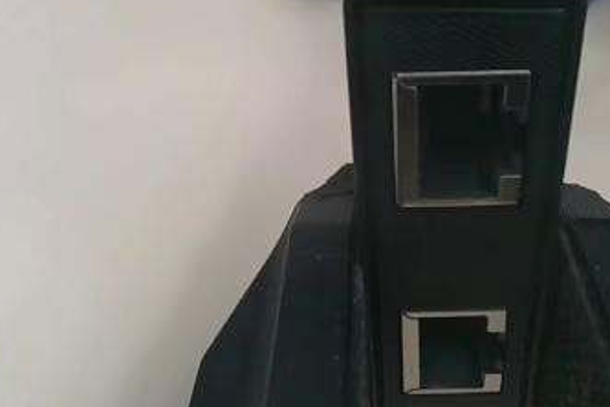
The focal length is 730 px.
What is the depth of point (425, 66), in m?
0.066
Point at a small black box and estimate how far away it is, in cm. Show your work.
Pixel: (466, 2)
Opposite edges: (354, 141), (566, 141)
Apparent span = 566 − 354 = 212 px
Real span ≈ 2.0 cm
Distance from the camera = focal length × real span / apparent span = 730 × 2.0 / 212 = 6.9 cm
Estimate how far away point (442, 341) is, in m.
0.080
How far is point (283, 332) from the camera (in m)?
0.064
